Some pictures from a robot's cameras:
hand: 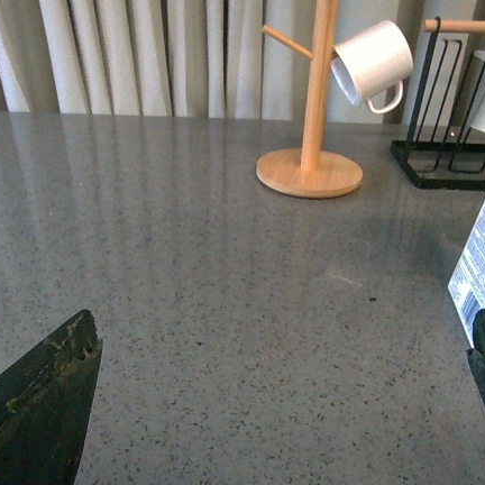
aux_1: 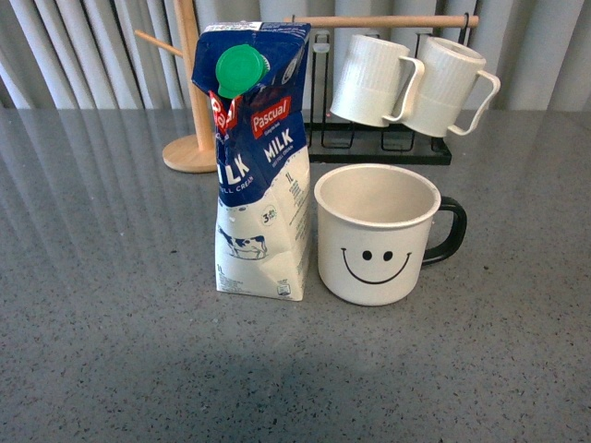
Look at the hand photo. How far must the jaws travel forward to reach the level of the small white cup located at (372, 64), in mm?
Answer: 395 millimeters
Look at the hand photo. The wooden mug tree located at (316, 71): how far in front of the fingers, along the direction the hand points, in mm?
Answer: 410 millimeters
